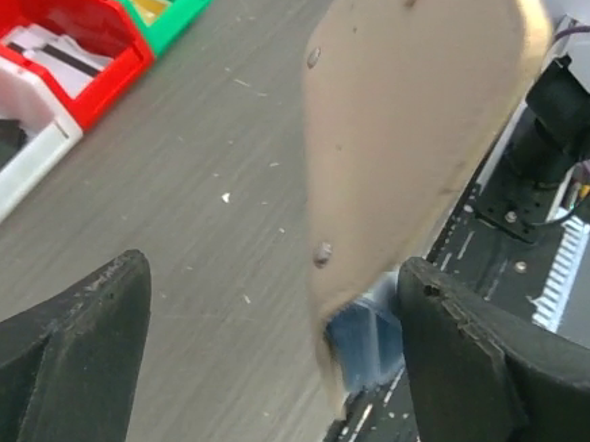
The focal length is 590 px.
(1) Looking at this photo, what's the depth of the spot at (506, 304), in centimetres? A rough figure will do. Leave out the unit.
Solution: 56
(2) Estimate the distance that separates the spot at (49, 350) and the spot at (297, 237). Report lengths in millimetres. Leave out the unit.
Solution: 474
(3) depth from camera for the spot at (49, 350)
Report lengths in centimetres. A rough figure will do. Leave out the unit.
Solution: 8
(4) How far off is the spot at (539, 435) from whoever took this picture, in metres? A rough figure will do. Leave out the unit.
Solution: 0.07
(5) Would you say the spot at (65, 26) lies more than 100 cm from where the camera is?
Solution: nope
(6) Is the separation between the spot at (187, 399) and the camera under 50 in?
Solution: yep
